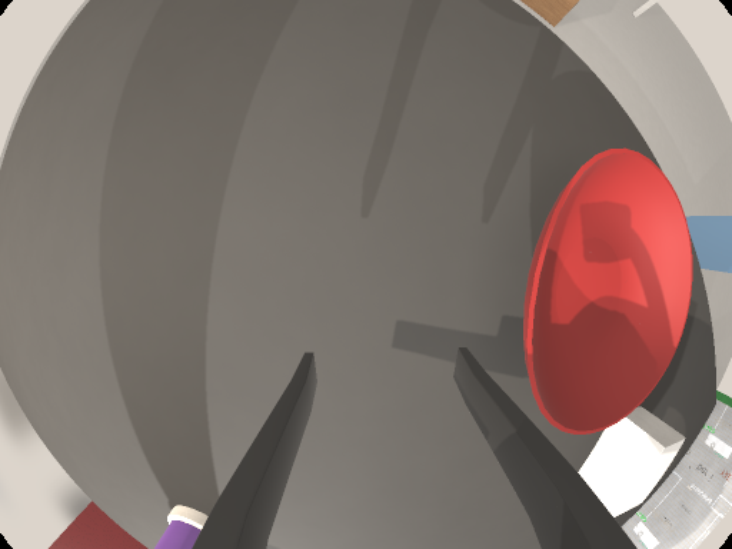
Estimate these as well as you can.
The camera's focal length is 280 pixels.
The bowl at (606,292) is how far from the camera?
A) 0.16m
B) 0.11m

A

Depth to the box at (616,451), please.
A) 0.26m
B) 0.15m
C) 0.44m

B

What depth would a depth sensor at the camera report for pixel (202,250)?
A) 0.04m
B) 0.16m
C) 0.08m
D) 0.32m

B

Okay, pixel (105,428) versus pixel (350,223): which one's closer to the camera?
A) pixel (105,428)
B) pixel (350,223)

B

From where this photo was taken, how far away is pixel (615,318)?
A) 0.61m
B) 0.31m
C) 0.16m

C

